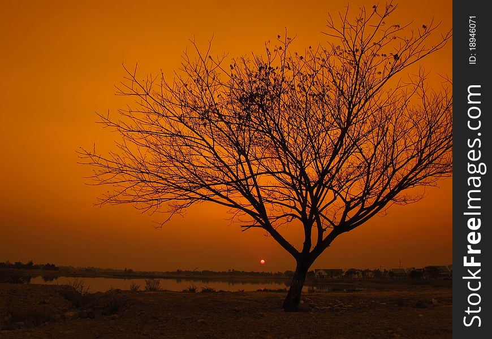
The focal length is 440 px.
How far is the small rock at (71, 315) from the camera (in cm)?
1072.7
